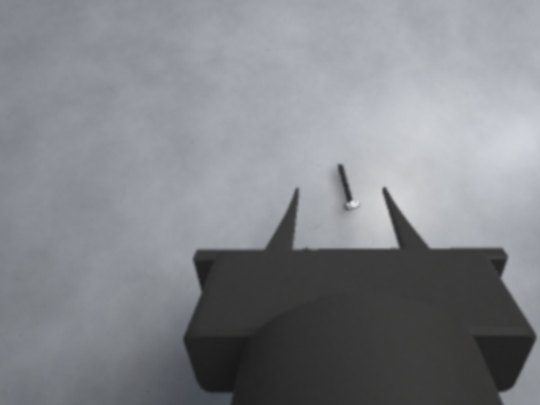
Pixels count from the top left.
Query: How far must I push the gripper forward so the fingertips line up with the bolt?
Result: In the pointing direction, the distance still to close between the jaws and the bolt is 3.9 cm.
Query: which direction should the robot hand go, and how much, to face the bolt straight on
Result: Lining up the fingers on the bolt means moving them 0.7 cm right and 2.5 cm down.
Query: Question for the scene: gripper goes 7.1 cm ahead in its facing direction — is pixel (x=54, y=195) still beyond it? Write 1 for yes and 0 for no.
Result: 0
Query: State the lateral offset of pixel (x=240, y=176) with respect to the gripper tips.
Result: The TCP must translate sideways to align with pixel (x=240, y=176), by 7.2 cm left.
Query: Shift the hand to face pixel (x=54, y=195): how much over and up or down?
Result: To center pixel (x=54, y=195) on the tool axis, the gripper moves 20.5 cm left and 2.7 cm down.
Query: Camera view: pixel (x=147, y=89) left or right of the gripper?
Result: The side of the gripper that pixel (x=147, y=89) is on is the left.
